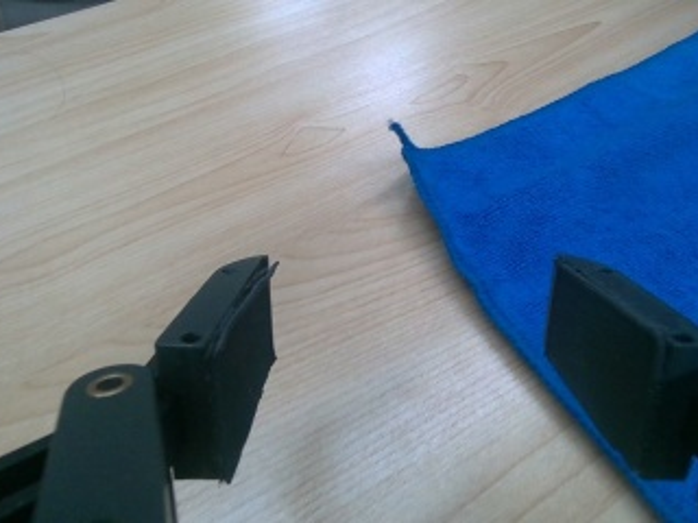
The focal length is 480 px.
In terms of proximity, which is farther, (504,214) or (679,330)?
(504,214)

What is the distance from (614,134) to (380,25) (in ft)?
0.469

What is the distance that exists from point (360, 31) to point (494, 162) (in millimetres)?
124

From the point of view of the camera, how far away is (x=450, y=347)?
0.155 meters

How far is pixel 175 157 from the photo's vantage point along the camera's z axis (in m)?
0.212

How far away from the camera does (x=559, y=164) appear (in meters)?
0.198

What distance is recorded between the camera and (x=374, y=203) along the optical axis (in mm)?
192

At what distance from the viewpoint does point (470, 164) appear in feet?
0.654

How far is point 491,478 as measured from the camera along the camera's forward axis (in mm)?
132

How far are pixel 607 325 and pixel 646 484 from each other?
7.8 centimetres

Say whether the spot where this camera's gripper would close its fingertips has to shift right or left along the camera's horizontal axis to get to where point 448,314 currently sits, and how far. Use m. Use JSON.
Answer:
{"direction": "right", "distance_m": 0.022}

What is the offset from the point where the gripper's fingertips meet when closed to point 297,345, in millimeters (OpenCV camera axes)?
(-29, 20, 44)

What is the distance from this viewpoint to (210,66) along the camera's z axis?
253 millimetres

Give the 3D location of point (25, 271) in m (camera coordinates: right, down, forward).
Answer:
(-0.122, 0.004, 0.180)

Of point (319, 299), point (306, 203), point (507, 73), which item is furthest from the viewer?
point (507, 73)

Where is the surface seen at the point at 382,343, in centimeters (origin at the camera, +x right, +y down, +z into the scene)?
(1.1, 2.7, 15.7)

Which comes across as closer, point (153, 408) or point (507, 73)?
point (153, 408)

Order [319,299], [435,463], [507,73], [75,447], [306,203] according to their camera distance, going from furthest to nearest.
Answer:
[507,73] → [306,203] → [319,299] → [435,463] → [75,447]

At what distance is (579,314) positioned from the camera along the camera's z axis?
0.090 metres

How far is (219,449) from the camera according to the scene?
0.073 m

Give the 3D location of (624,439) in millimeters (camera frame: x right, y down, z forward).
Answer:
(46, 29, 77)

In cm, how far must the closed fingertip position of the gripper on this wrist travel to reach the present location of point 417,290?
5.6

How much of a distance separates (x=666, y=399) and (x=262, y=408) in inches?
4.30

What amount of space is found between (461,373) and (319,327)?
49mm

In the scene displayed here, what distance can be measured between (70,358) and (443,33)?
24.1cm

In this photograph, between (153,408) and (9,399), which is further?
(9,399)

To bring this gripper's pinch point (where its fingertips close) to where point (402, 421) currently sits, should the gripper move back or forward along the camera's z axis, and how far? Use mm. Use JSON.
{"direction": "forward", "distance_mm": 29}
